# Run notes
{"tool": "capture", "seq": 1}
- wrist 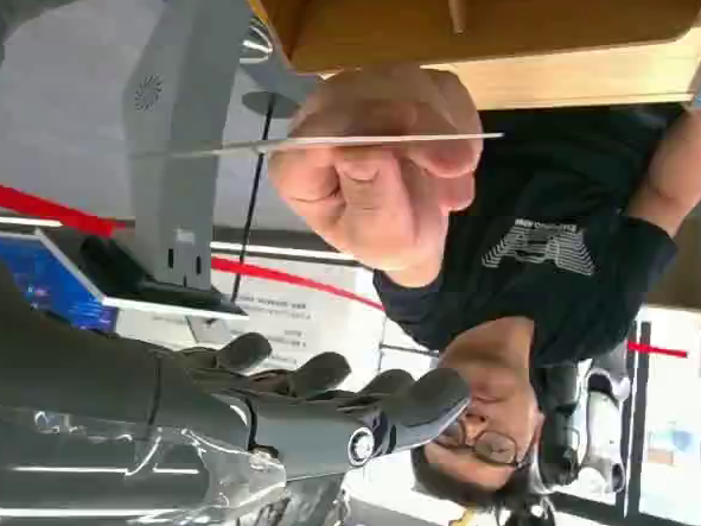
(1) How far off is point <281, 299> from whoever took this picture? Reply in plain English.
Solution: Point <281, 299> sits about 4.77 meters away.
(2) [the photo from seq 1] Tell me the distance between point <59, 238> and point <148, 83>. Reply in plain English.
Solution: approx 0.44 meters
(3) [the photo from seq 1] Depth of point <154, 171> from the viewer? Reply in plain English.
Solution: About 1.18 meters.
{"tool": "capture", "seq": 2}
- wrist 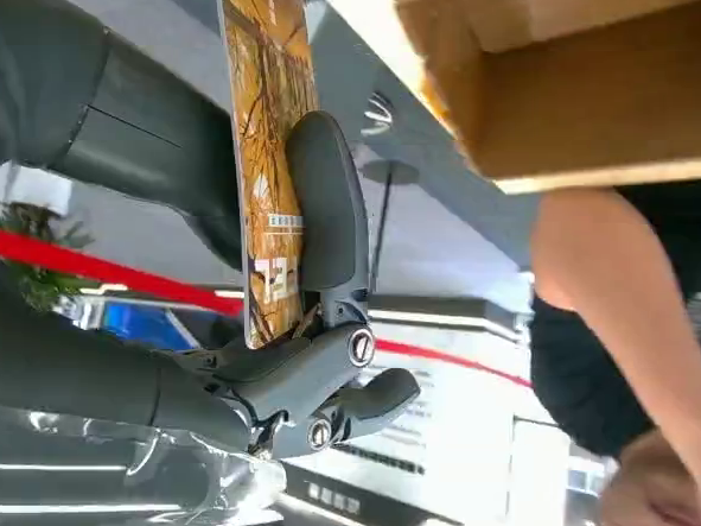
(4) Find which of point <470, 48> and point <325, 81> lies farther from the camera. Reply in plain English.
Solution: Point <325, 81>, by depth.
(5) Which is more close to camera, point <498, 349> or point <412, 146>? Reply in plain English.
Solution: Point <412, 146>, it seems.
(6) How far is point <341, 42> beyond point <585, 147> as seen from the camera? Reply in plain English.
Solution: Roughly 1.16 meters.
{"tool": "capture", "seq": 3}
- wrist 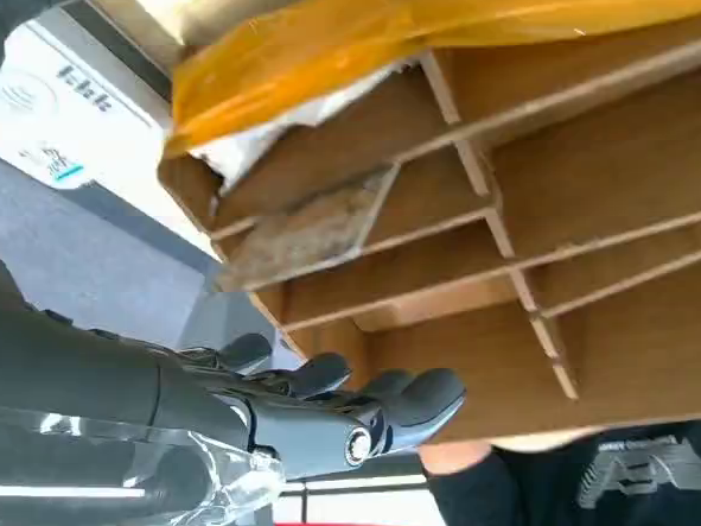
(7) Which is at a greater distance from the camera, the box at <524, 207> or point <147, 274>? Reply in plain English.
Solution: Point <147, 274> is further.
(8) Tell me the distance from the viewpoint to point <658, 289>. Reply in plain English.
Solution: Somewhere near 0.22 meters.
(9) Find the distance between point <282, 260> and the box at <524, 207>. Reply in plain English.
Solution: About 0.09 meters.
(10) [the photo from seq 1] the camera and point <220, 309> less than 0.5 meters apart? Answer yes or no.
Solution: no
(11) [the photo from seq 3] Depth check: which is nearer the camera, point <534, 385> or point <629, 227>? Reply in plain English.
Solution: Point <629, 227>.
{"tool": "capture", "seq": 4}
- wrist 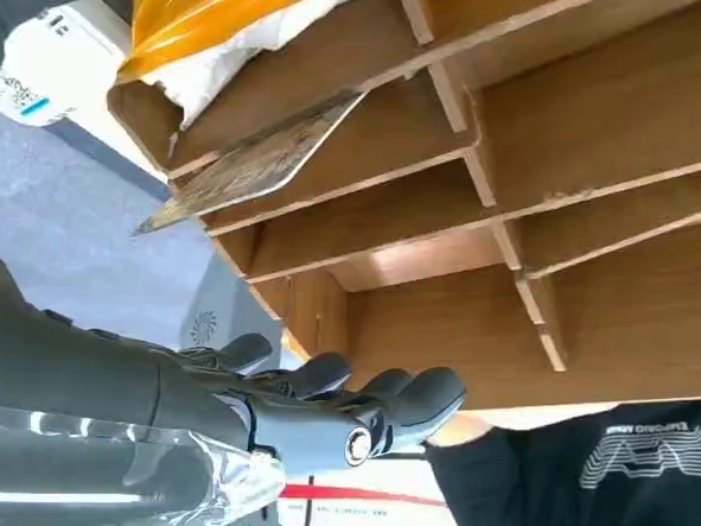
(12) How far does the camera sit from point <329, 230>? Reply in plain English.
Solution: 0.19 meters from the camera.
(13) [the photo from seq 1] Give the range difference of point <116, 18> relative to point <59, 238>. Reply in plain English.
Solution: by 0.58 meters
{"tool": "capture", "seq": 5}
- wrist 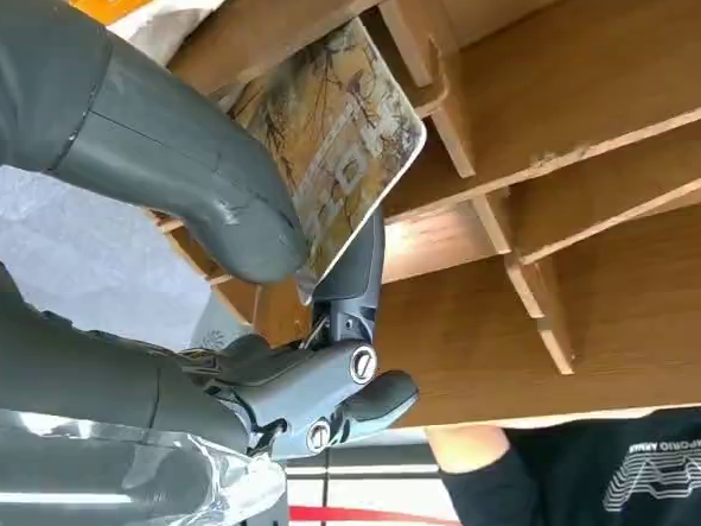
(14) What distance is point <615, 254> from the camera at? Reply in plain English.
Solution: Looks like 0.18 meters.
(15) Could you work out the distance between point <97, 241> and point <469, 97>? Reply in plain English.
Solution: The distance is about 1.82 meters.
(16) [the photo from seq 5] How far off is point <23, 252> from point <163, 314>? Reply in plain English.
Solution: It's about 0.61 meters.
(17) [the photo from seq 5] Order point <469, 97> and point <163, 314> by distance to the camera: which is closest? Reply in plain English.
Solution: Point <469, 97>, it seems.
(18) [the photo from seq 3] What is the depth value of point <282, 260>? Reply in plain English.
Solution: Depth: 0.14 meters.
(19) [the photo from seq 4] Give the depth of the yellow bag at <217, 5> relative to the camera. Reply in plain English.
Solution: It's roughly 0.14 meters from the lens.
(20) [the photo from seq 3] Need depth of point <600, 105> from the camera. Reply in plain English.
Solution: Point <600, 105> sits about 0.18 meters away.
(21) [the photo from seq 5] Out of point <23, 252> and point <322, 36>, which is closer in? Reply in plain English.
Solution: Looks like point <322, 36>.
